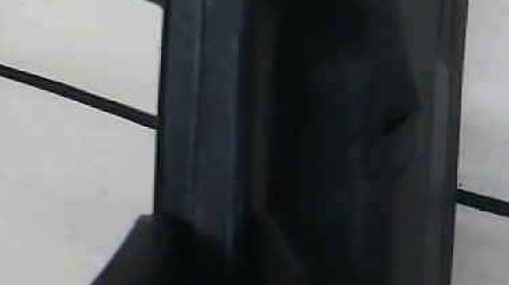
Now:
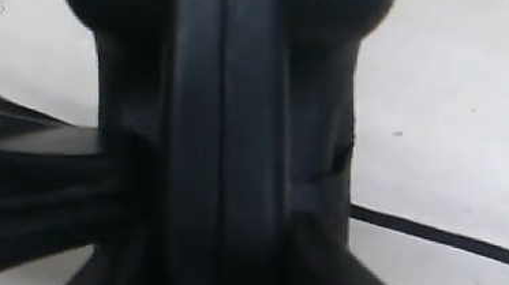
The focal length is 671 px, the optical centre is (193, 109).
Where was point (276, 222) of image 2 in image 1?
moved
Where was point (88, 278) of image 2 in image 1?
on the gripper
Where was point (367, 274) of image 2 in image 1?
on the gripper
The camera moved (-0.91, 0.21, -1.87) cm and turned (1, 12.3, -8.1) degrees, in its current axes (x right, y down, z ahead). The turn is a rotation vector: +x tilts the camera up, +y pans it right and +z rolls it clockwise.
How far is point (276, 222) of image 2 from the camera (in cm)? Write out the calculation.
In image 1: it moved, so can't triangulate
Estimated depth ≈ 10.2 cm
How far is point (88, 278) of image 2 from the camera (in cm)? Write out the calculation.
In image 1: it moves with the camera, so can't triangulate
Estimated depth ≈ 9.2 cm
